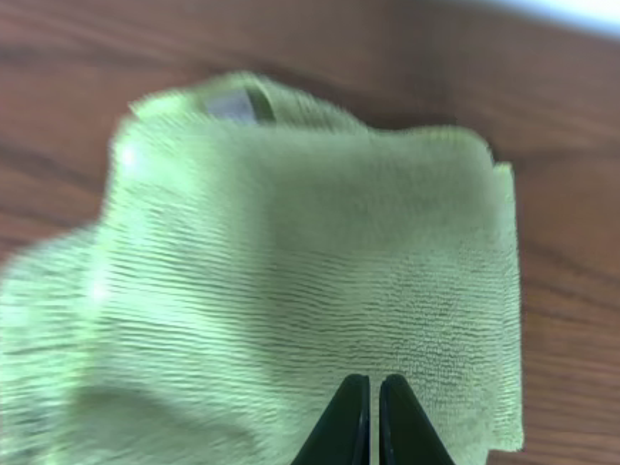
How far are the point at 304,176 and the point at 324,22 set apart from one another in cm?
9.0

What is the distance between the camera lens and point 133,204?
18.5cm

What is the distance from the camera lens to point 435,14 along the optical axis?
0.766 ft

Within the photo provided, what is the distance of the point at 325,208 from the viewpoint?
0.625 ft

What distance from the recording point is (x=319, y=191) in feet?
0.630

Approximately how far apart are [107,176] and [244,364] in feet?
0.348

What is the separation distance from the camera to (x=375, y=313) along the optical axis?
0.183 m

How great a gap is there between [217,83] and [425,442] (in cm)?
19.7

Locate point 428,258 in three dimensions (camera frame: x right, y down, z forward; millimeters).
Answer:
(49, 11, 186)

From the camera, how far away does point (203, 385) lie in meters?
0.178

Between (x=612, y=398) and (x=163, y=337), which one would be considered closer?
(x=163, y=337)

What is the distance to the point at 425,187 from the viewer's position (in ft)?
0.631

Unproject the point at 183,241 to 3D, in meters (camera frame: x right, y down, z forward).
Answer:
(-0.047, 0.004, 0.182)

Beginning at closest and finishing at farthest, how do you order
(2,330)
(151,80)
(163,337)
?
(163,337), (2,330), (151,80)

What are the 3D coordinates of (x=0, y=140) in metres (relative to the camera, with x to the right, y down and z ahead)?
(-0.132, -0.040, 0.218)

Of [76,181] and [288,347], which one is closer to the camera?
[288,347]

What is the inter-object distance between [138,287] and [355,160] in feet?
0.322

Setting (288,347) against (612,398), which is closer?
(288,347)

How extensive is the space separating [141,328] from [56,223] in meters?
0.071

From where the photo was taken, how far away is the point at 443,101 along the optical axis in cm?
22.8

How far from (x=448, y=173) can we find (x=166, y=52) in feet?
0.467

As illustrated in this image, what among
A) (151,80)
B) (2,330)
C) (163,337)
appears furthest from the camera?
(151,80)

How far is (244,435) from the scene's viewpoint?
0.586 feet
